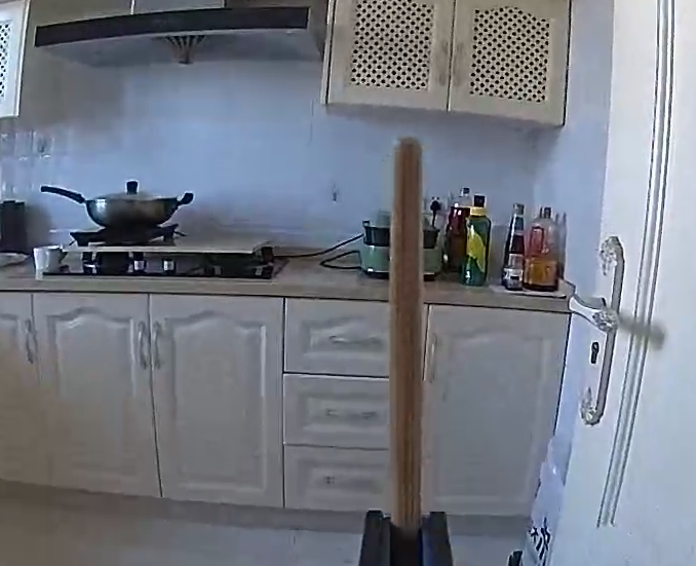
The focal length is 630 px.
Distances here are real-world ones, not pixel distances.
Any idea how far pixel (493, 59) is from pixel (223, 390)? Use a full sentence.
The distance of pixel (493, 59) from pixel (223, 390) is about 1275 millimeters.
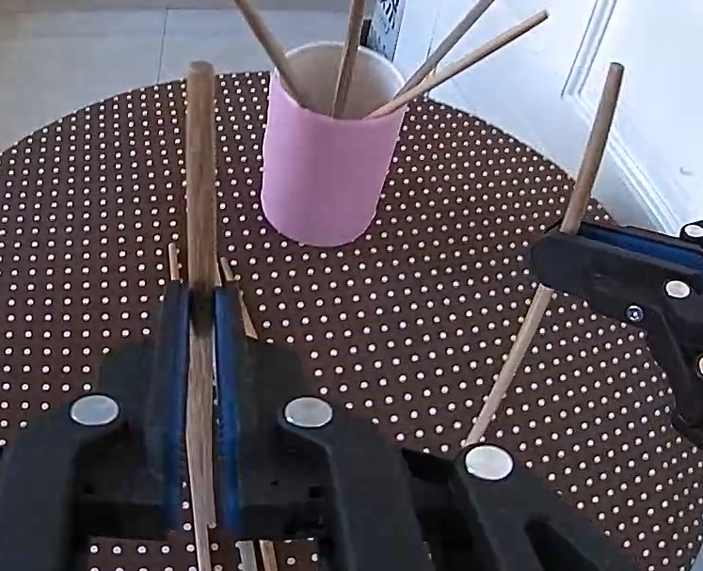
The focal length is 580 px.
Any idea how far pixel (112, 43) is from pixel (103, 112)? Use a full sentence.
The distance of pixel (112, 43) from pixel (103, 112) is about 1364 millimeters.
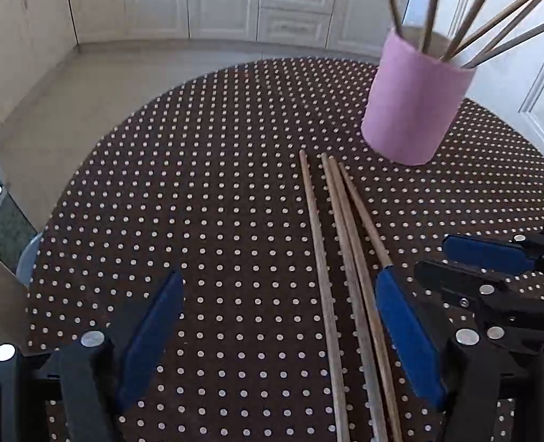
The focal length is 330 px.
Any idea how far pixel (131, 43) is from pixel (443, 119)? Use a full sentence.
The distance of pixel (131, 43) from pixel (443, 119) is about 1997 millimeters.
